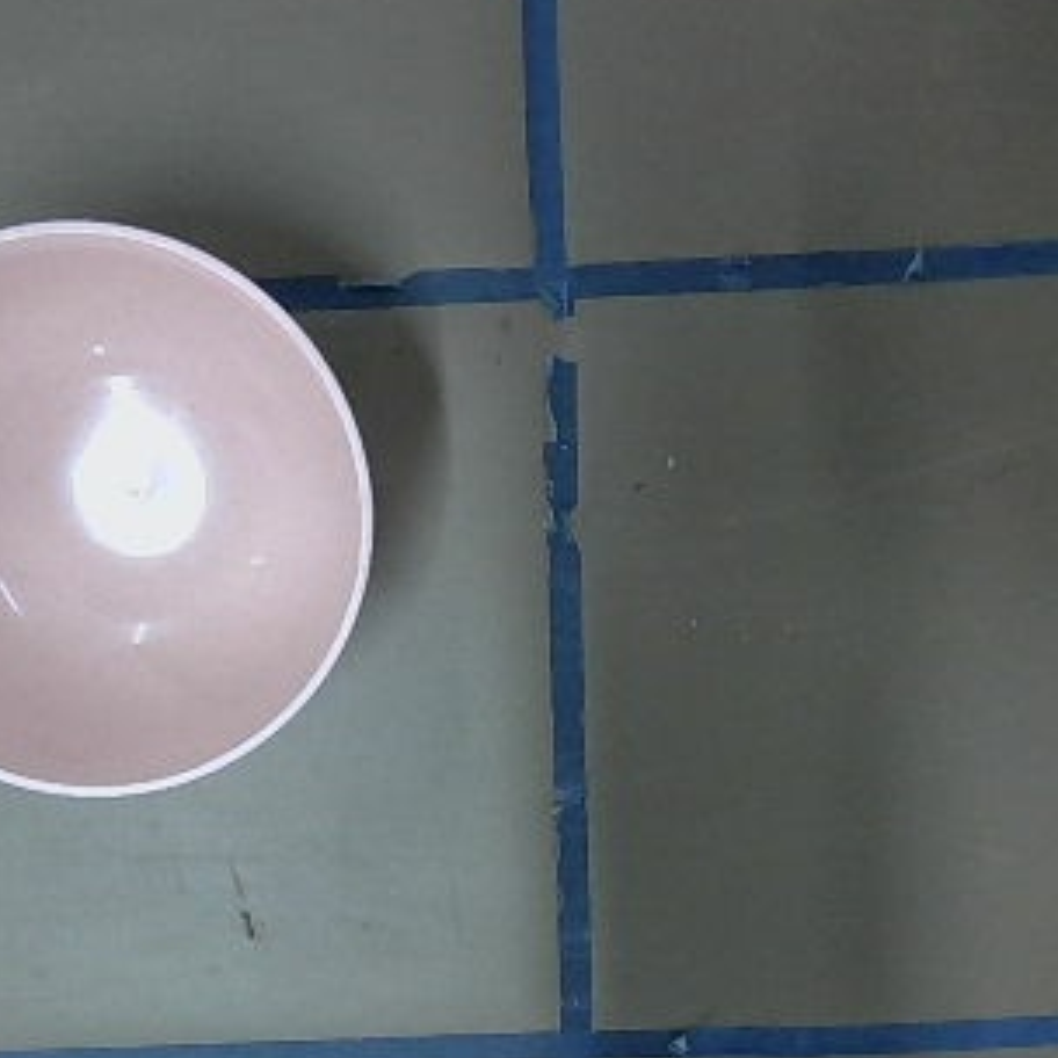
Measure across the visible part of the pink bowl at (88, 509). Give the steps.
Real size ≈ 14.9 cm
Edges: (85, 224), (85, 795)
Size in the image = 795 - 224 = 571 px
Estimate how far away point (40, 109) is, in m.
0.466
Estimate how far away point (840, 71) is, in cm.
45.9
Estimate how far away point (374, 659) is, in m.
0.492
